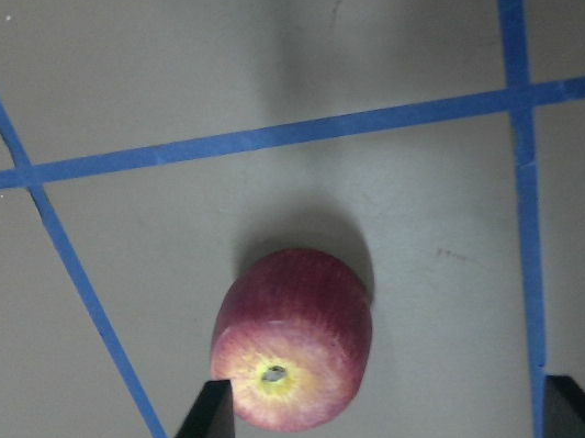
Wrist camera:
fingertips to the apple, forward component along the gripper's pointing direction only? 4.7 cm or so.
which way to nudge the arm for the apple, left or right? Looks like left.
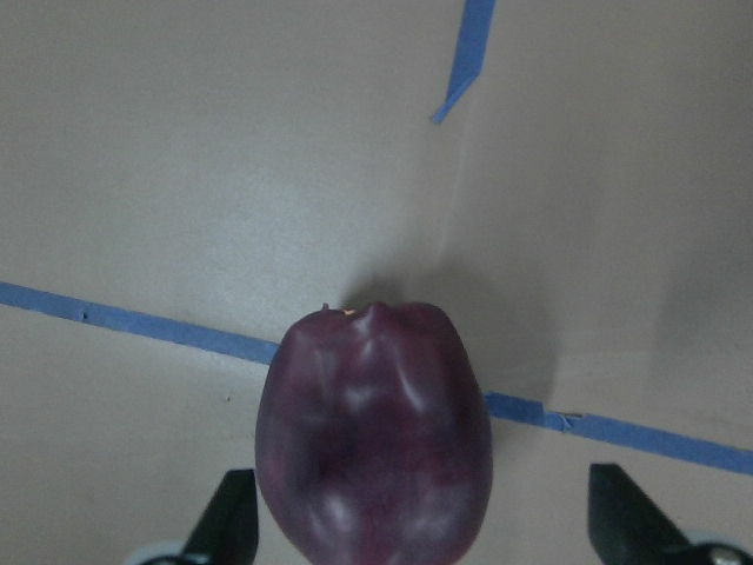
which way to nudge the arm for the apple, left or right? Looks like left.
